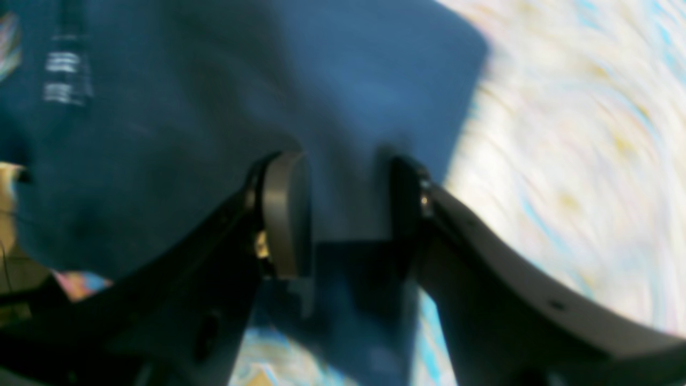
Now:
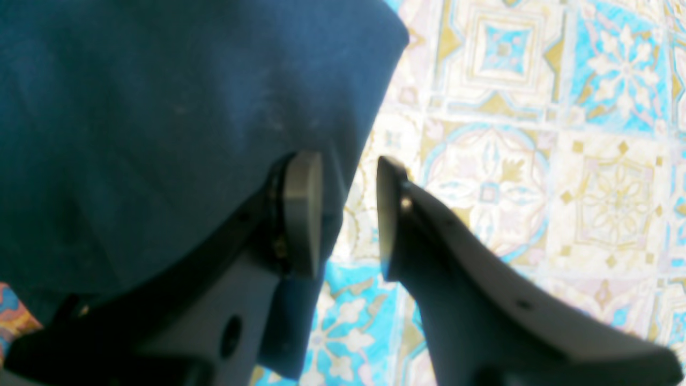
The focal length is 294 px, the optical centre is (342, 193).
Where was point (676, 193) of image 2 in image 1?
out of view
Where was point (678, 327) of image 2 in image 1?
out of view
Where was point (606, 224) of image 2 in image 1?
out of view
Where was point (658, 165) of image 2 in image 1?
out of view
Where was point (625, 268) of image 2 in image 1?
out of view
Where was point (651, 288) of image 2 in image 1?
out of view
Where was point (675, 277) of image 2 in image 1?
out of view
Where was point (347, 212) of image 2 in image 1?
hidden
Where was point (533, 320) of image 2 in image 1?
on the gripper
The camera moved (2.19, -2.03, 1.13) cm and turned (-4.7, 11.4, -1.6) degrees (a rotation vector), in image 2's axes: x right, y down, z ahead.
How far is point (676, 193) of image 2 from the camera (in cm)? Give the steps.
In image 1: out of view, so can't triangulate
Depth ≈ 19.7 cm
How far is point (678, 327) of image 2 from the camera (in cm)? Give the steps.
In image 1: out of view, so can't triangulate
Depth ≈ 19.8 cm
